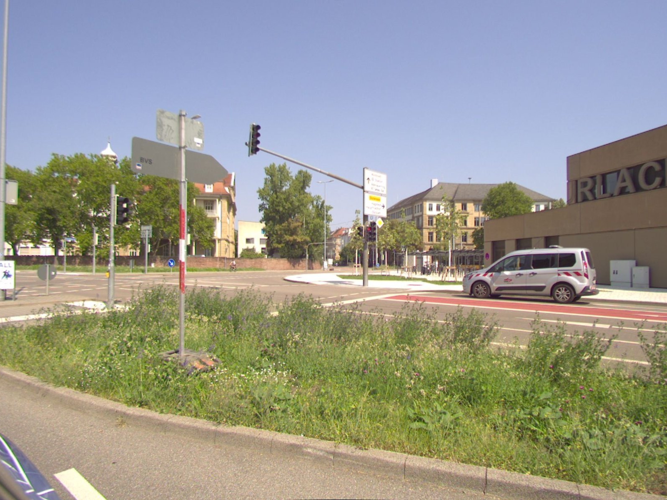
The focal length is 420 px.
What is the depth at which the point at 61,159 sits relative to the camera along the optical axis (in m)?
69.7

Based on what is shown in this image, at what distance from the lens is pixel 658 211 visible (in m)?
19.3

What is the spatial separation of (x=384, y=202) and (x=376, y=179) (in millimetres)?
1352

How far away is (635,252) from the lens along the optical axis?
20548 millimetres

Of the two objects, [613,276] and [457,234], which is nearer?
[613,276]

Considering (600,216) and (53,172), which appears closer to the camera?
(600,216)

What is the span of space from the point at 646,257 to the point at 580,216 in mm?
4783

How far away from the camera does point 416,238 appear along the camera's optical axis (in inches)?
1290

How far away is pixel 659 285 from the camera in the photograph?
19402 millimetres

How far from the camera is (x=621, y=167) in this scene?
21.4 m

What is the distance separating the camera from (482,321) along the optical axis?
9595 mm

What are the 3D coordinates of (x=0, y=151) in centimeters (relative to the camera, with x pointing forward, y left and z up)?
(1341, 1057, 305)

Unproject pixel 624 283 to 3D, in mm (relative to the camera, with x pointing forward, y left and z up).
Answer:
(20585, -14599, -1665)

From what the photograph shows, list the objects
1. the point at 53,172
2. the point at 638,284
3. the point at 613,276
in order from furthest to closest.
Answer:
the point at 53,172 > the point at 613,276 > the point at 638,284

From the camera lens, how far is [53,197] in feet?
182

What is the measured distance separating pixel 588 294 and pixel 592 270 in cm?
76

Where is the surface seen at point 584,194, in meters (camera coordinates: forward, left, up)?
(24.56, -15.00, 3.24)

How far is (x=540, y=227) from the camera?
89.6 feet

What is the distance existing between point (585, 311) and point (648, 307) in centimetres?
274

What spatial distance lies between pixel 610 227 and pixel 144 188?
68200 millimetres

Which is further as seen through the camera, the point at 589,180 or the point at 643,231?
the point at 589,180

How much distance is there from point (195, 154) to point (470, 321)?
23.6ft

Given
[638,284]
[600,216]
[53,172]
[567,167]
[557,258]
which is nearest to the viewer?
[557,258]
